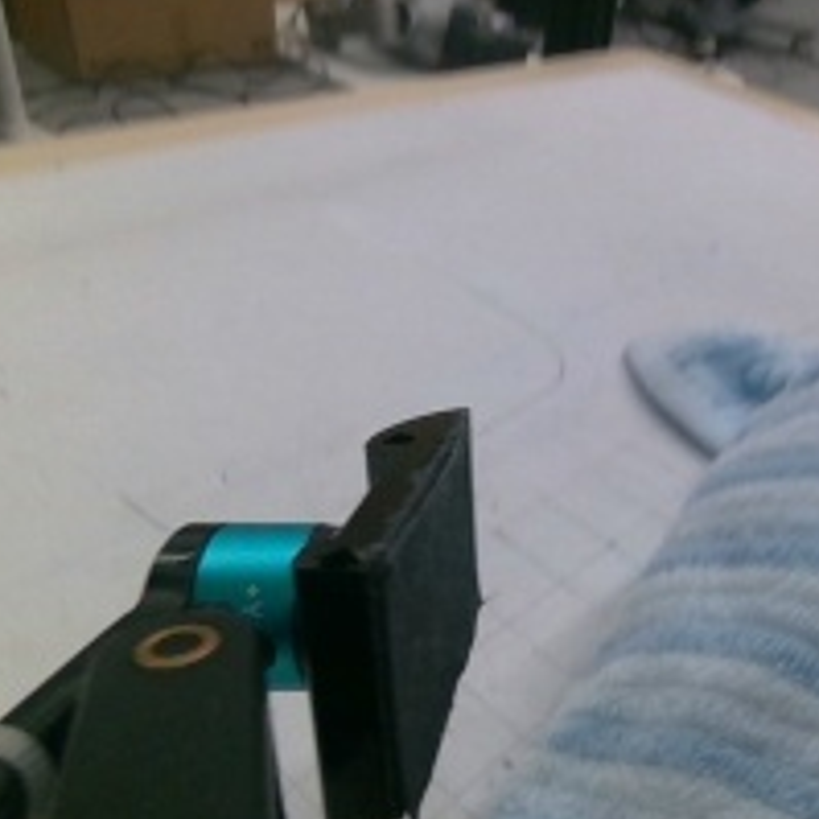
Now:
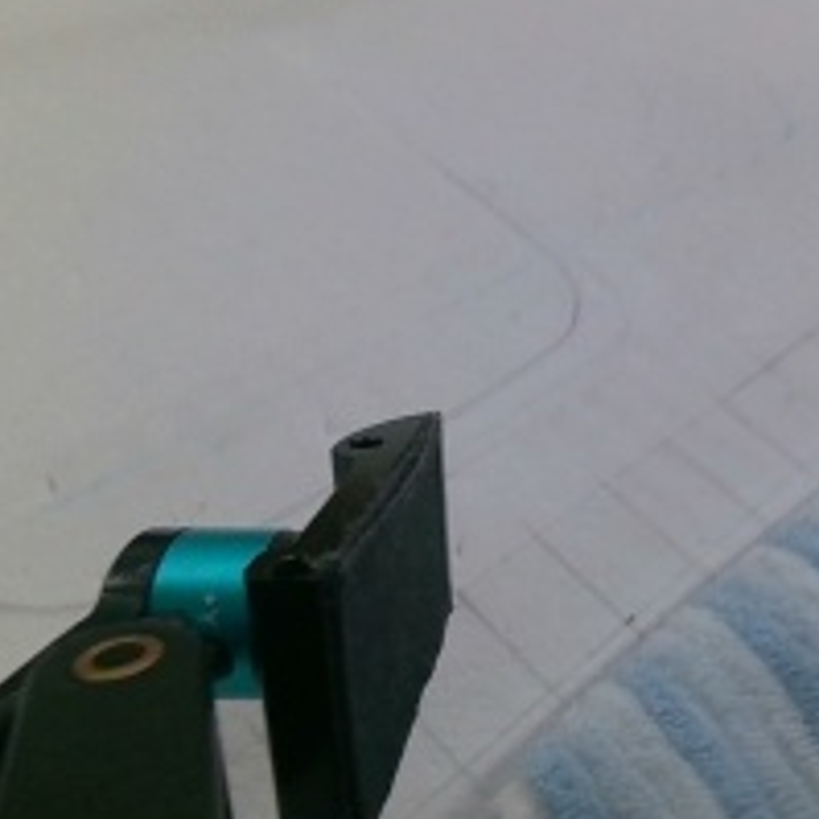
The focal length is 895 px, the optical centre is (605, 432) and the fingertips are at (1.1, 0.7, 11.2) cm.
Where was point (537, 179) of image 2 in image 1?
[528, 288]
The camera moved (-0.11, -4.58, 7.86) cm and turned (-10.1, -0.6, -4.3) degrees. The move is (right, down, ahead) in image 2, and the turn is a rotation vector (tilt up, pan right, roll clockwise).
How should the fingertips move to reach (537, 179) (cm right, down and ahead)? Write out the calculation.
In image 1: (528, 288)
Lens distortion: small
With the camera's turn undone = (528, 288) rotated by (10.1, 0.6, 4.3) degrees = (552, 115)
Disparity in y = 115 - 179 = -64 px
Pixels from centre = 115 - 432 = -317 px
Depth = (focal length * move down - pixels from centre * move ahead) / disparity = (895 * (-4.58) - (-317) * 7.86) / (-64) = (-4099.1 - (-2491.62)) / (-64) = -1607.48 / (-64) = 25.1 cm
Right of the camera = (x - centre x) * depth / focal length = (537 - 605) * 25.1 / 895 = -1.9 cm
Down from the camera = (y - centre y) * depth / focal length = (179 - 432) * 25.1 / 895 = -7.1 cm
Offset = (right, down, depth) - fingertips = (-1.9, -7.1, 25.1) - (1.1, 0.7, 11.2) = (-3.0, -7.8, 13.9) cm
Between the fingers? no
